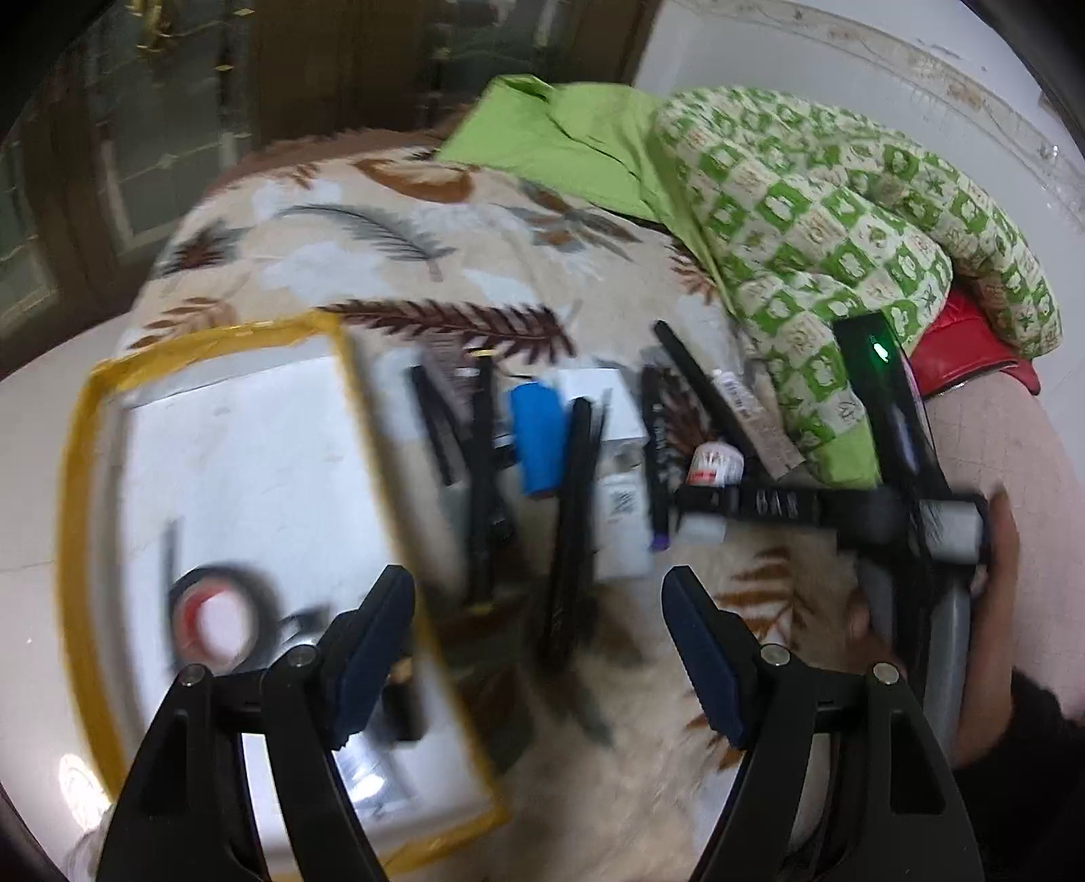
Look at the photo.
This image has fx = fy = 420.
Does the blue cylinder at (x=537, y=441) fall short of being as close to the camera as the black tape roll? Yes.
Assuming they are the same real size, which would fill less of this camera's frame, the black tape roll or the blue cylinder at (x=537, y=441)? The blue cylinder.
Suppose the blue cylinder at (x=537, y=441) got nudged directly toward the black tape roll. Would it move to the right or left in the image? Left.
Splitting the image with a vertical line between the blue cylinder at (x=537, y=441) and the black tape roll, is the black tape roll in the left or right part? Left.
